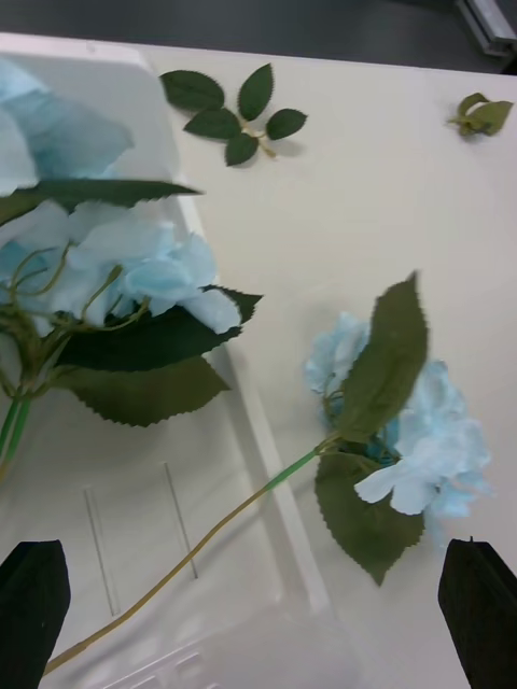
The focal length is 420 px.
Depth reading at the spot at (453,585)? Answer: About 99mm.
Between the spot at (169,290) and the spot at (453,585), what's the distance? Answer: About 162mm.
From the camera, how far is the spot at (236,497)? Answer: About 290mm.
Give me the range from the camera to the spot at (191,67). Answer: About 439mm.
